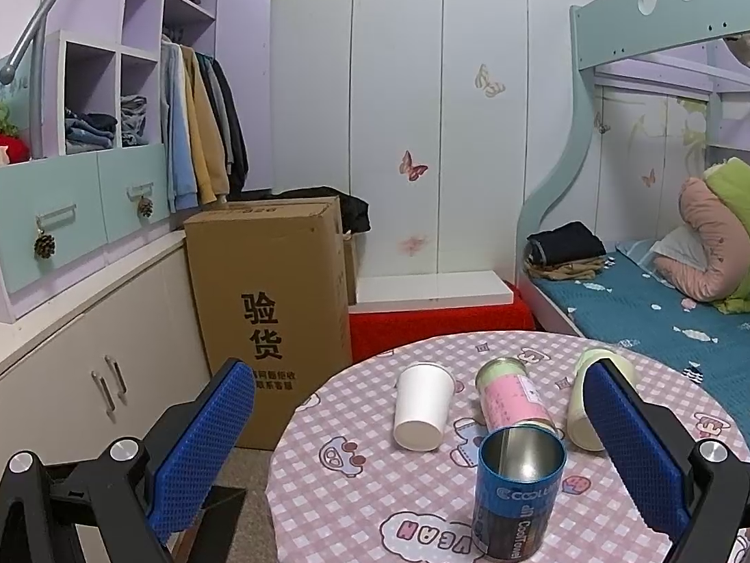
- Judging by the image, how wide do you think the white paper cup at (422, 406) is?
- roughly 6.0 centimetres
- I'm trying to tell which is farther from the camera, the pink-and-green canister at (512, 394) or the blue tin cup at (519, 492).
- the pink-and-green canister
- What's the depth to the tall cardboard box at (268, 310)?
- roughly 117.7 centimetres
